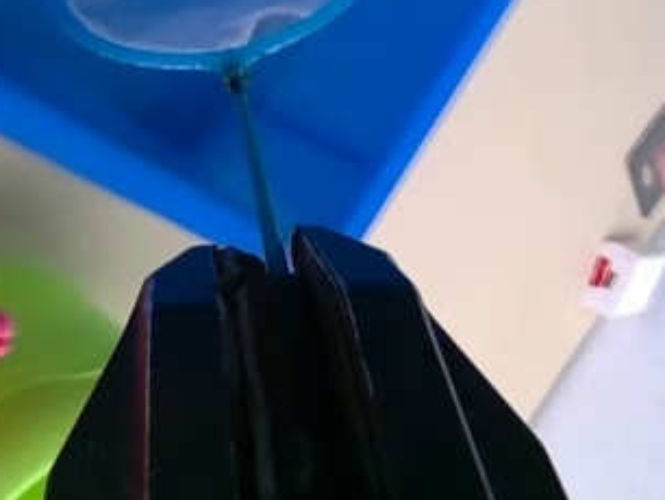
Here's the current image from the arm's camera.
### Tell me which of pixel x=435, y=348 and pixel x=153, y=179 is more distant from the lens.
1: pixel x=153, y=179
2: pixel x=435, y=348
1

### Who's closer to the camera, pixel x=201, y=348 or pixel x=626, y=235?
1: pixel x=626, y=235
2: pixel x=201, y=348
2

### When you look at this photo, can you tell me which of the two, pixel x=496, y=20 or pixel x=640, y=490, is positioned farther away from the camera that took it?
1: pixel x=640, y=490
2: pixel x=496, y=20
1

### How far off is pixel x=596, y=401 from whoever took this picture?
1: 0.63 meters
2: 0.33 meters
1

